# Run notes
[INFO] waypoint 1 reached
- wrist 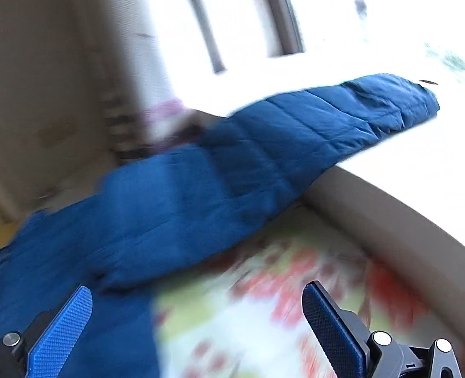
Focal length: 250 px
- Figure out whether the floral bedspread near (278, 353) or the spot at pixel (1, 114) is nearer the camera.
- The floral bedspread near (278, 353).
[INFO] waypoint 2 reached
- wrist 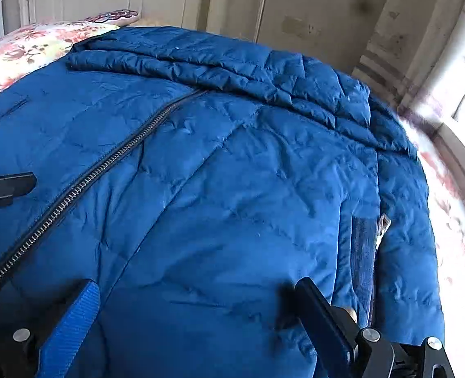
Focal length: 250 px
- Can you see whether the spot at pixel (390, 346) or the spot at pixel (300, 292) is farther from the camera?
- The spot at pixel (300, 292).
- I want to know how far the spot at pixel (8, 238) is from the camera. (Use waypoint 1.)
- 719 mm.
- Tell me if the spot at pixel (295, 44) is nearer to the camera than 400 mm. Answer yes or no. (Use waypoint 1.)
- No.
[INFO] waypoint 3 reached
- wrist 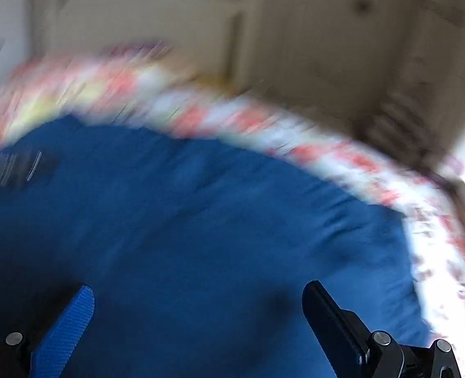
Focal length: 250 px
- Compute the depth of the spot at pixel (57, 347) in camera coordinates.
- 60 mm.
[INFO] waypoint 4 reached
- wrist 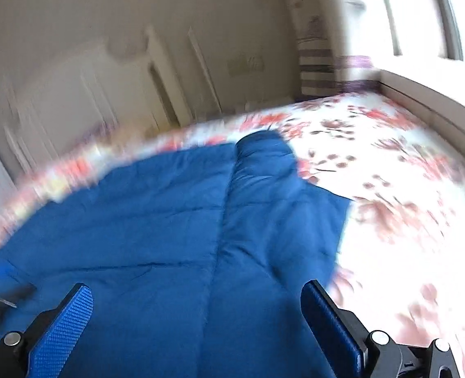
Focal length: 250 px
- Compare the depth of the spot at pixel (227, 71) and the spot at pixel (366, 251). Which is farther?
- The spot at pixel (227, 71).
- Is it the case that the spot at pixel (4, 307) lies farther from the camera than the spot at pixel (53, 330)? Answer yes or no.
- Yes.
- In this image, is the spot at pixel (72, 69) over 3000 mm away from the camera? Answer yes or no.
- No.
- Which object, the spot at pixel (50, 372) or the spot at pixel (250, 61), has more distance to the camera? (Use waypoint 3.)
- The spot at pixel (250, 61).
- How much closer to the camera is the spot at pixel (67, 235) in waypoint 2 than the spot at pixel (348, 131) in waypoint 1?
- 111 mm.
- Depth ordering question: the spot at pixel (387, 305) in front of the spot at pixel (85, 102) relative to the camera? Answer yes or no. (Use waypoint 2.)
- Yes.
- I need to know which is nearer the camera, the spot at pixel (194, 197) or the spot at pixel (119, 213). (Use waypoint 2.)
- The spot at pixel (119, 213).
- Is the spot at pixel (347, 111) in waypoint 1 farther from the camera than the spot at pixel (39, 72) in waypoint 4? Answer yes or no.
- No.
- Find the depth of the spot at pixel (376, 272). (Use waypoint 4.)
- 157 mm.
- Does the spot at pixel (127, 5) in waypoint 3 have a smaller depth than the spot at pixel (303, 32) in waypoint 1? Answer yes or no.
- No.
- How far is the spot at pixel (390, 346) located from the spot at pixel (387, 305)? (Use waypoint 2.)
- 84 mm.
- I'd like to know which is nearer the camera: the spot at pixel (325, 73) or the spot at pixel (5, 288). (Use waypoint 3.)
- The spot at pixel (5, 288).
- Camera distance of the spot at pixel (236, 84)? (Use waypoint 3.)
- 1178 mm.
